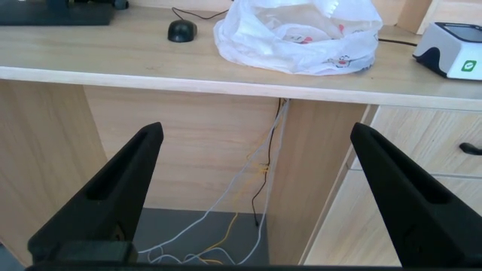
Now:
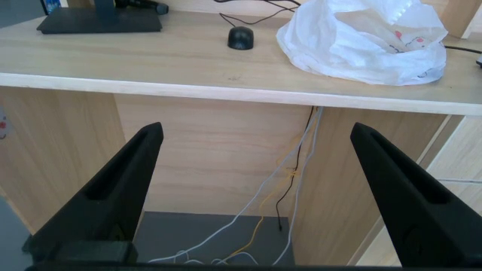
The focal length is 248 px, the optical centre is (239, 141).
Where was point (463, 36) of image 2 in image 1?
[418, 32]
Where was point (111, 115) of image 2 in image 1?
[80, 109]
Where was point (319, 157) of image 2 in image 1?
[285, 153]
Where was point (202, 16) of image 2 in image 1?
[161, 11]
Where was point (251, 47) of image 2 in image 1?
[190, 39]
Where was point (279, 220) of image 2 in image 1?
[254, 217]
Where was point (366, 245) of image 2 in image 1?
[313, 237]
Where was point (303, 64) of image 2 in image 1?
[228, 55]
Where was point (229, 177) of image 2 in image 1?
[203, 172]
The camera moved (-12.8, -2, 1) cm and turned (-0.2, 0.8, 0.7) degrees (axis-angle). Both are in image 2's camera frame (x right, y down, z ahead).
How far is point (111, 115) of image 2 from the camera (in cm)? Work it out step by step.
Match in image 1: (80, 109)
Lens distortion: small
Without the rotation = (80, 109) rotated by (0.2, -0.8, -0.7) degrees = (75, 110)
Parallax in x = 75 - 111 = -36 px
Pixels from centre = 75 - 239 = -164 px
Depth = (focal length * move right - pixels from centre * move ahead) / parallax = (248 * (-12.8) - (-164) * 1) / (-36) = (-3174.4 - (-164)) / (-36) = -3010.4 / (-36) = 83.6 cm
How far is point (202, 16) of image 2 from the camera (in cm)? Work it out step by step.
Match in image 1: (161, 11)
Lens distortion: small
Without the rotation = (161, 11) rotated by (0.2, -0.8, -0.7) degrees = (155, 10)
Parallax in x = 155 - 202 = -47 px
Pixels from centre = 155 - 239 = -84 px
Depth = (focal length * move right - pixels from centre * move ahead) / parallax = (248 * (-12.8) - (-84) * 1) / (-47) = (-3174.4 - (-84)) / (-47) = -3090.4 / (-47) = 65.8 cm
